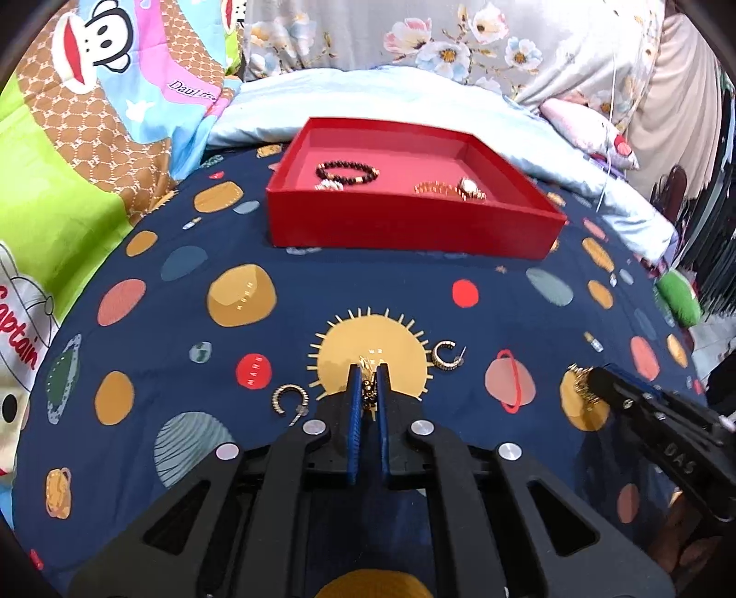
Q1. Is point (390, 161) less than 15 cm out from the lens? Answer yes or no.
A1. no

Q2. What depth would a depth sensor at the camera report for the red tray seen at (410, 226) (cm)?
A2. 19.4 cm

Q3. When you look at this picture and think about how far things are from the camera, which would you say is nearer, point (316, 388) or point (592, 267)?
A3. point (316, 388)

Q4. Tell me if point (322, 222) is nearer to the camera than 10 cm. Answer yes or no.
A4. no

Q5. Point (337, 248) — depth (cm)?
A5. 20.5 cm

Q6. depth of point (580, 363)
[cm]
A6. 15.8 cm

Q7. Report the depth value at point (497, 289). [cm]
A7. 19.1 cm

